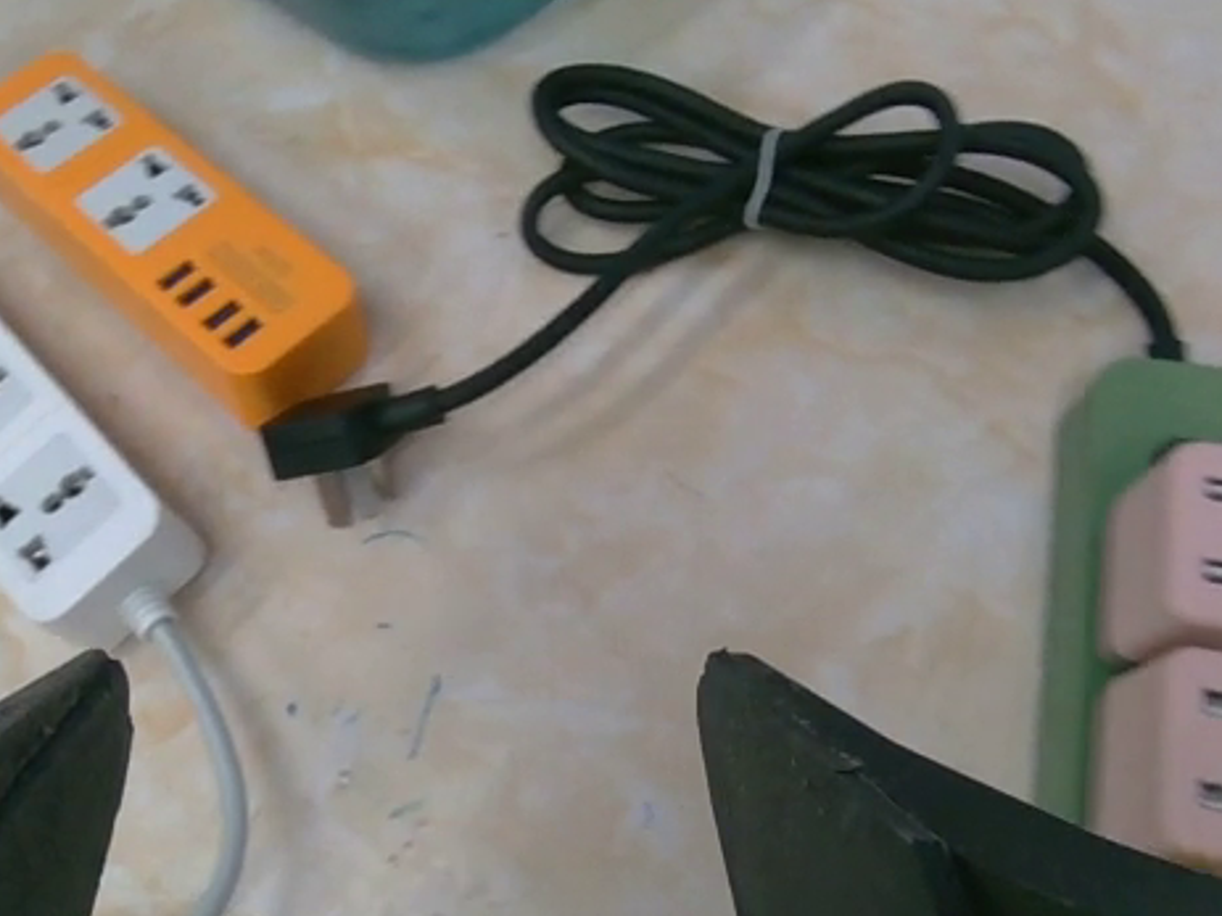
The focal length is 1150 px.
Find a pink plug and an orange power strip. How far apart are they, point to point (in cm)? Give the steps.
Pink plug: pixel (1210, 574), depth ≈ 22.9 cm
Orange power strip: pixel (215, 273), depth ≈ 34.4 cm
Gap across the image ≈ 24.0 cm
Depth gap = 34.4 - 22.9 = 11.5 cm
Straight-line distance = √(gap across the image² + depth gap²) = √(24.0² + 11.5²) = 26.6 cm
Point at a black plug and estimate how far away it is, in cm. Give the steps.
Location: (331, 442)
Opposite edges: (282, 480), (443, 421)
Size in the image = √((443 - 282)² + (480 - 421)²) = 171 px
Physical size ≈ 4.9 cm
Depth = focal length × physical size / size in the image = 1150 × 4.9 / 171 = 33.0 cm
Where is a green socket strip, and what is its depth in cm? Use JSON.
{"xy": [1154, 405], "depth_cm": 29.0}
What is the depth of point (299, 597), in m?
0.340
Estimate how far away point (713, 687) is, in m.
0.144
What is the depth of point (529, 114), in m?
0.389
